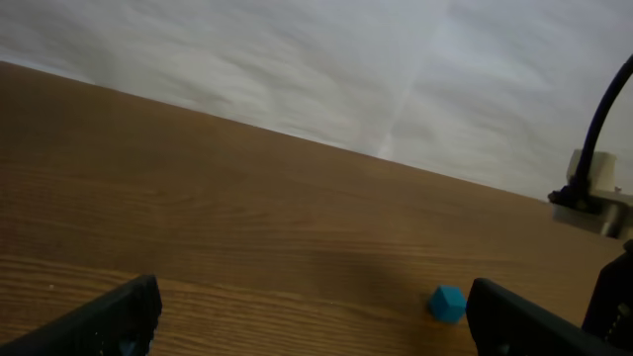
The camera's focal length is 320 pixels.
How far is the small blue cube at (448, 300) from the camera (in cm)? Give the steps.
Actual size ≈ 3.8 cm
Opposite edges: (445, 322), (450, 286)
Apparent size = √((450 - 445)² + (322 - 286)²) = 36 px
Depth = focal length · actual size / apparent size = 320 · 3.8 / 36 = 33.8 cm
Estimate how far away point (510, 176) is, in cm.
73.5
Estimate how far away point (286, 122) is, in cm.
62.6
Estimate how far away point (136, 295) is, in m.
0.09
